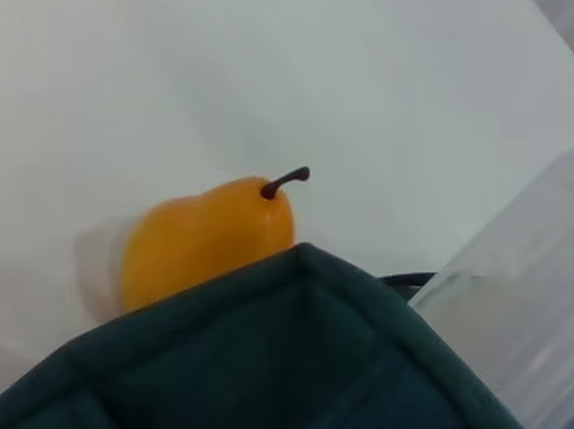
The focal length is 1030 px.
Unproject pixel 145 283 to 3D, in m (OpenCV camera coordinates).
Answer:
(-0.055, 0.027, 0.405)

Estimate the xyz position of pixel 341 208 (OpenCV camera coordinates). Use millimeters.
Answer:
(29, -3, 547)

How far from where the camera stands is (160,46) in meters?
0.53

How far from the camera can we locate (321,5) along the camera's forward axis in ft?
2.10

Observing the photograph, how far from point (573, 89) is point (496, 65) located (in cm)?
8.8

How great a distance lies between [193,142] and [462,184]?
0.20 metres

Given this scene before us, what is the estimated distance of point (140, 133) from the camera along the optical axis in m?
0.48

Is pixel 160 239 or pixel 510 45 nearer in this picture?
pixel 160 239

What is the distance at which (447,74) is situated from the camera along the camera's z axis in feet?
2.26

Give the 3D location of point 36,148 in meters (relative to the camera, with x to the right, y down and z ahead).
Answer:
(-0.107, -0.028, 0.441)

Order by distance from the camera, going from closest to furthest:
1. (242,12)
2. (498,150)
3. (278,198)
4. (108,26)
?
(278,198), (108,26), (242,12), (498,150)

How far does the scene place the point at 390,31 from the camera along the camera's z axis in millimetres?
677

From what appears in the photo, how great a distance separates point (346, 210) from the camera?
548 millimetres

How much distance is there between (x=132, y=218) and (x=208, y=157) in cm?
6.7

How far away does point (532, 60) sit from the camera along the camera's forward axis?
2.557 feet

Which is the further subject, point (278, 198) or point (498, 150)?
point (498, 150)

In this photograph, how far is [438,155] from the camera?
2.071 feet

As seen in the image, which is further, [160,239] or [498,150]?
[498,150]

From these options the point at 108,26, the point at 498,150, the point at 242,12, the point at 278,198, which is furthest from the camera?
the point at 498,150

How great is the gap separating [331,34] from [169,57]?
0.455 ft

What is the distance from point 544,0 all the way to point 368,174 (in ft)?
2.38

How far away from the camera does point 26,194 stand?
0.42m

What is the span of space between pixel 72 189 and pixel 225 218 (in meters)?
0.09
